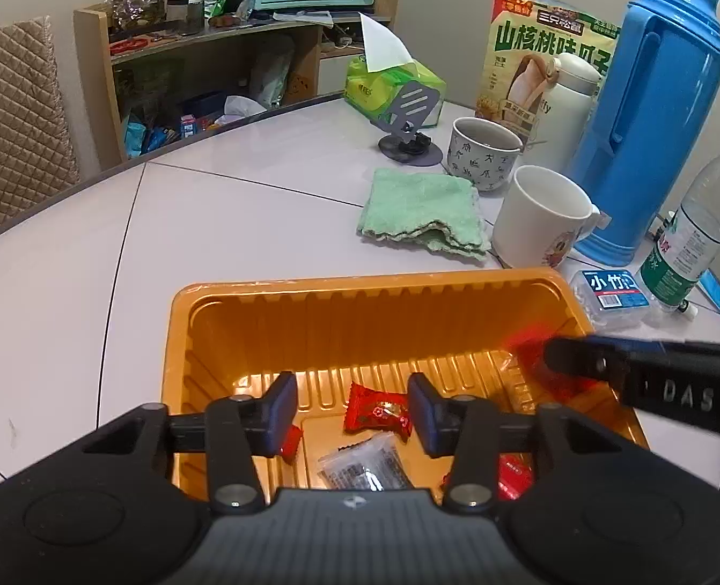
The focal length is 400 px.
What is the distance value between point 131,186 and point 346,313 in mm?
322

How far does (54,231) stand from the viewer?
33.4 centimetres

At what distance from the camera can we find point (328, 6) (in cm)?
96.2

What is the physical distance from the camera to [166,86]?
1.029m

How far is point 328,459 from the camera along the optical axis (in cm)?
21.6

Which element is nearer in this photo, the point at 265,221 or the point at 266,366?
the point at 266,366

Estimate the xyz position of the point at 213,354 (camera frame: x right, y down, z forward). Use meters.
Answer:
(-0.091, 0.038, 0.234)

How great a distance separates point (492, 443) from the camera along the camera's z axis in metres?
0.078

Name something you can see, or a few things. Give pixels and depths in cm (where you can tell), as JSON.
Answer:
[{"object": "small red candy", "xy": [378, 413], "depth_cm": 24.2}, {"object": "clear-wrapped snack", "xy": [365, 467]}, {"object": "white table", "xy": [257, 223], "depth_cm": 37.7}, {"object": "blue thermos", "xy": [649, 121], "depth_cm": 28.9}, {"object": "orange tray", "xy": [365, 298], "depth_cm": 24.7}]

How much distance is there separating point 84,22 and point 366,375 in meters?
1.021

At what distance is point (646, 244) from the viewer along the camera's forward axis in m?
0.447

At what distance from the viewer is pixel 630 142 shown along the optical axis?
314 millimetres

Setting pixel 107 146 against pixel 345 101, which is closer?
pixel 345 101

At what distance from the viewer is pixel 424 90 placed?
448mm

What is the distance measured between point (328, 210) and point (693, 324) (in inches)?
18.22

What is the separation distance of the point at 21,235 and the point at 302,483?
1.308 ft

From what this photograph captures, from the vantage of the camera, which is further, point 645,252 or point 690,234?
point 645,252

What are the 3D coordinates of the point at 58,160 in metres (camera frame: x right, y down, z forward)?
(-0.748, -0.324, 0.743)
